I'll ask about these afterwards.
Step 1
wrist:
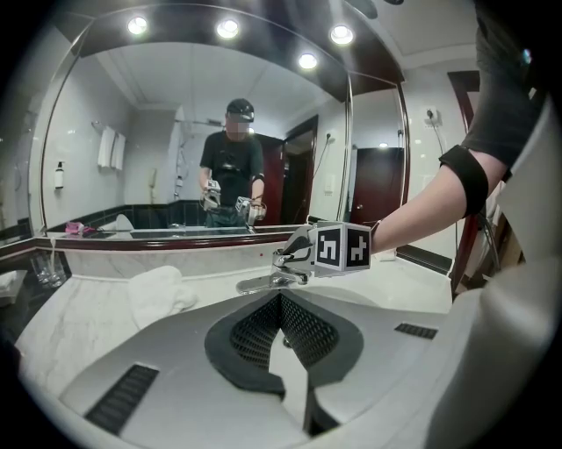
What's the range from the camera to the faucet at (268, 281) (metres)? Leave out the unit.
0.40
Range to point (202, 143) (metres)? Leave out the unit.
1.68
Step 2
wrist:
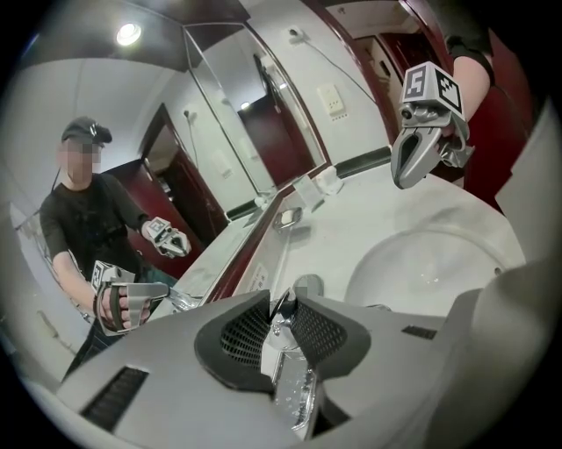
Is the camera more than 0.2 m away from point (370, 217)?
Yes.
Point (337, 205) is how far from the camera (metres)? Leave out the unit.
0.48
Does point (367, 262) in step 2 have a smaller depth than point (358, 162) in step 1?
Yes.
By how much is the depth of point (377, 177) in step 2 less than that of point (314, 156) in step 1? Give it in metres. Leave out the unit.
0.72
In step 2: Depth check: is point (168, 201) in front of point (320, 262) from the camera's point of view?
No.
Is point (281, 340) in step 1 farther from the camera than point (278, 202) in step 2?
No.
